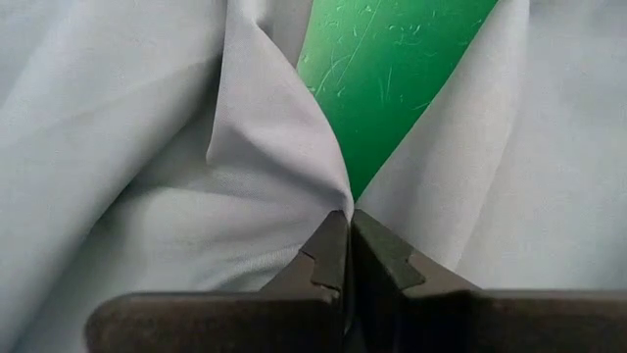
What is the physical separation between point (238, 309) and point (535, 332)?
3.3 cm

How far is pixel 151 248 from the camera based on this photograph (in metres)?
0.132

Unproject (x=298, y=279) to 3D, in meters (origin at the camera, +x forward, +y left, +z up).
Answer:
(0.061, 0.003, -0.020)

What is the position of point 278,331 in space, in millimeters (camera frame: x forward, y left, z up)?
(35, 4, -17)

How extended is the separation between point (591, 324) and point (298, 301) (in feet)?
0.106

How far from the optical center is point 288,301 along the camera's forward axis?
3.5cm

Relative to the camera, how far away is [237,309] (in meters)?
0.034

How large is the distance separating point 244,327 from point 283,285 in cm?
2.5

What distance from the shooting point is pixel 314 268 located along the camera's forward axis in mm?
66

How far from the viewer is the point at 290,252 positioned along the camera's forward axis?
0.430 ft

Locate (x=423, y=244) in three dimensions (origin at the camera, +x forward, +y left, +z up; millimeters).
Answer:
(135, -47, -29)

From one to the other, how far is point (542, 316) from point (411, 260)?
35 millimetres

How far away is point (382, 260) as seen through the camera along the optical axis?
6.9 cm

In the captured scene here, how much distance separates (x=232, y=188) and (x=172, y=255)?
37 mm

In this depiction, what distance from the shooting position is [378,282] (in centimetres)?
7.1

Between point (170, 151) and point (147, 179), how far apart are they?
1.6 cm

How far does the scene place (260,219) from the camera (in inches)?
5.24

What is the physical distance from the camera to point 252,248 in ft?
0.436
